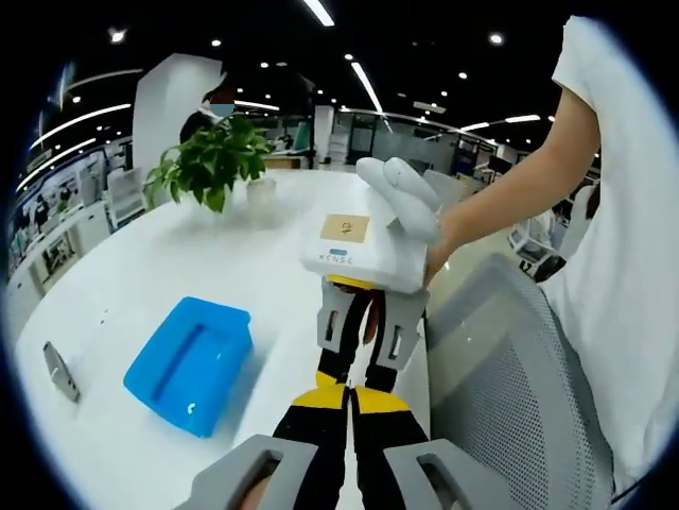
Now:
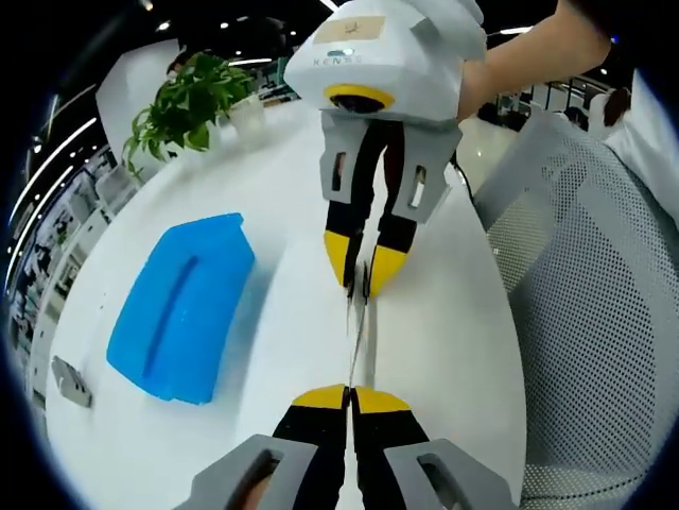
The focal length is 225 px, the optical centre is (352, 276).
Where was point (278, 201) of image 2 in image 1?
[275, 294]
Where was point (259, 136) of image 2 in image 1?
[267, 210]
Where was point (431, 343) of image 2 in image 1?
hidden
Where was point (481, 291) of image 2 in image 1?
[412, 395]
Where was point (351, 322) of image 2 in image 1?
hidden
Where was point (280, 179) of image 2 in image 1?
[279, 270]
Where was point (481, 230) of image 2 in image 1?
[427, 347]
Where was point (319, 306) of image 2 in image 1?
[297, 390]
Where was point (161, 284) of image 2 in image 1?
[174, 338]
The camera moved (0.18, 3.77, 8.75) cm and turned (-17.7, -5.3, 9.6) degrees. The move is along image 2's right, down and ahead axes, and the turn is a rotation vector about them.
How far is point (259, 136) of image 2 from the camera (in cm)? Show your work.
Match in image 1: (267, 210)
Lens distortion: too large to triangulate
Estimated depth ≈ 43.9 cm
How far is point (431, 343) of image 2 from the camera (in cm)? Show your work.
Match in image 1: hidden, so can't triangulate
Estimated depth ≈ 14.9 cm
